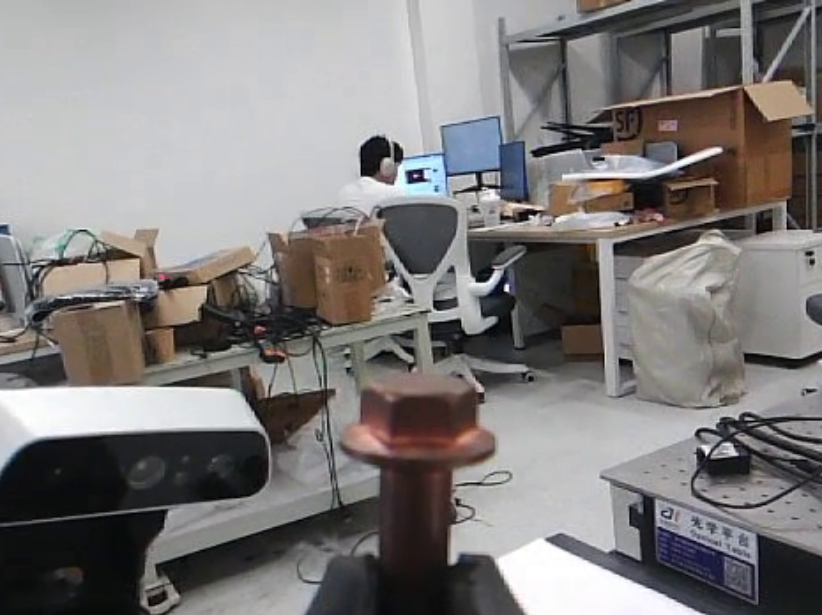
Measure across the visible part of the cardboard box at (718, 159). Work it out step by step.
Actual span ~ 56.9 cm
Edges: (707, 90), (727, 209)
Span in pixels = sqrt((727 - 707)**2 + (209 - 90)**2) = 121 px
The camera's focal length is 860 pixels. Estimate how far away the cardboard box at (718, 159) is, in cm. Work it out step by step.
Distance = focal length * actual span / span in pixels = 860 * 56.9 / 121 = 404.4 cm
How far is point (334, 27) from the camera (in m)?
4.773
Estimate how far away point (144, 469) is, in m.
0.199
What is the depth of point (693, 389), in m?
3.650
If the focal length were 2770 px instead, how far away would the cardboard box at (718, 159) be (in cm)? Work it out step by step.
Distance = focal length * actual span / span in pixels = 2770 * 56.9 / 121 = 1302.6 cm
